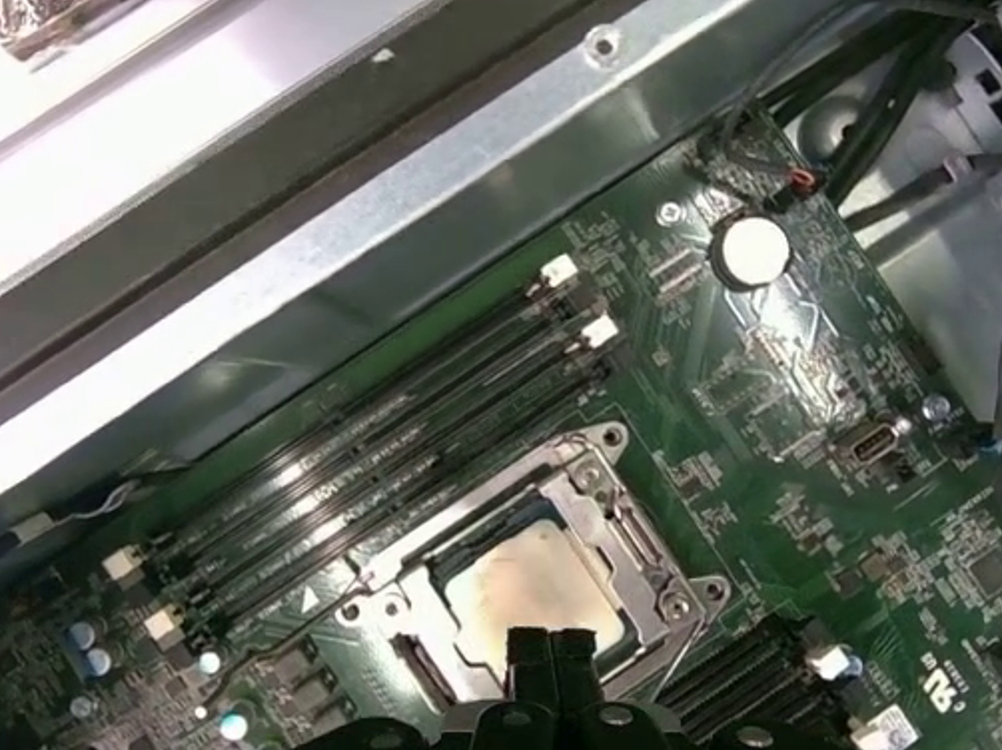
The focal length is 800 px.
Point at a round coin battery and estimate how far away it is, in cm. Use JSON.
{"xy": [749, 250], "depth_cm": 23.5}
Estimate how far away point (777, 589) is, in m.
0.238
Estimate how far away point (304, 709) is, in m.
0.230
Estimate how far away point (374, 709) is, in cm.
23.5
